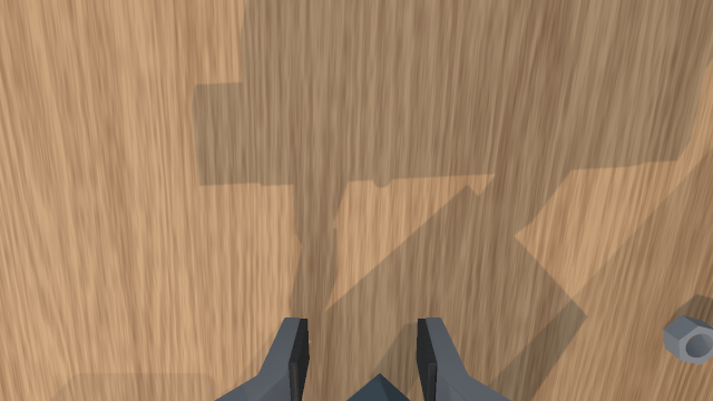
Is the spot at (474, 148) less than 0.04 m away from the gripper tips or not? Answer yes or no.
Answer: No.
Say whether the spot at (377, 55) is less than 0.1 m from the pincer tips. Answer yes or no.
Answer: Yes.
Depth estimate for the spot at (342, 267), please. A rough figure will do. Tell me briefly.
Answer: It's roughly 0.13 m from the lens.
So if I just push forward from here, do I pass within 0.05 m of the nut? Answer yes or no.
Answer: No.
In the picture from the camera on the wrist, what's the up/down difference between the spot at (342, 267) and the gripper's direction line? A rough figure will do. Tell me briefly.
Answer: Offset is 0.02 m up.
